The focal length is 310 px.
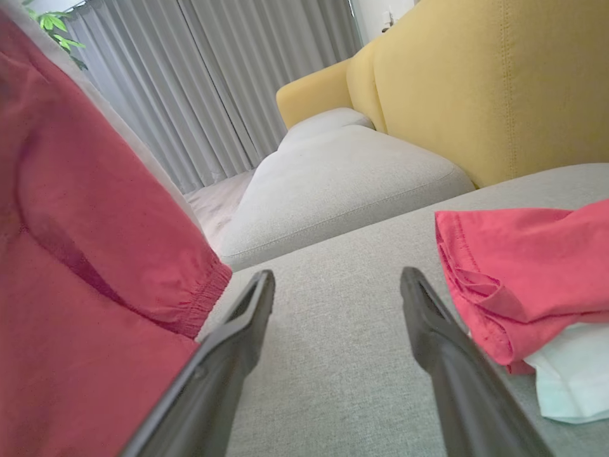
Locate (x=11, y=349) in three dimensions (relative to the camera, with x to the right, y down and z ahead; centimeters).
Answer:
(-17.6, 7.3, 19.2)

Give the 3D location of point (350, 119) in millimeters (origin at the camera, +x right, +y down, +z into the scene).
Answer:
(262, -615, 1804)

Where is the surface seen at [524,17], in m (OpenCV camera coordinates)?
(0.312, -0.301, 0.429)

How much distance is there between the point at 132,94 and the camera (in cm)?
347.6

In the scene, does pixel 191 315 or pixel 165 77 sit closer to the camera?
pixel 191 315

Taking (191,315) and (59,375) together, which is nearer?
(59,375)

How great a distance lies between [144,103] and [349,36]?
221.0 centimetres

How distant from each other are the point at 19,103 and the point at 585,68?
2.155 ft

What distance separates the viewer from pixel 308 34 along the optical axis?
126.61 inches

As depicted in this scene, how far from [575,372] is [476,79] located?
0.528m

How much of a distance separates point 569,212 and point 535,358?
0.148 metres

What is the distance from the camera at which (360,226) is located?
23.86 inches

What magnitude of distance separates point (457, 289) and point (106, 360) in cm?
24.0

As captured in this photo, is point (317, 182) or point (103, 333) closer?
point (103, 333)

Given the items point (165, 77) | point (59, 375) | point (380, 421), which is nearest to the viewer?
point (380, 421)

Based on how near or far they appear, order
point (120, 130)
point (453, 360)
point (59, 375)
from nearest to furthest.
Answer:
point (453, 360)
point (59, 375)
point (120, 130)

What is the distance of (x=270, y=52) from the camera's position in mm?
3290

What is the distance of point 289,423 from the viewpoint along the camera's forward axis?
18.8cm

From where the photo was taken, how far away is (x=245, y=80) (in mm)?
3390

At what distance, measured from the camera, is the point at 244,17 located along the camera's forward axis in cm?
319.2

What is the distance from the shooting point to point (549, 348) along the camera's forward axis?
0.152 meters

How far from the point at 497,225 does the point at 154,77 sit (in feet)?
12.827

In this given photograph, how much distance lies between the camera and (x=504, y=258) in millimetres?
198
